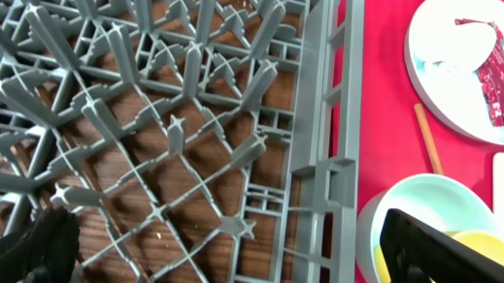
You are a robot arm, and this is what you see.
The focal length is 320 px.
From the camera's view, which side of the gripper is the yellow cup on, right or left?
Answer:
Right.
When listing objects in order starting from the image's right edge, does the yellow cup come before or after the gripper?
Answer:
Before.
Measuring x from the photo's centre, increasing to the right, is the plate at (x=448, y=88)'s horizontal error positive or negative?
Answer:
Positive.
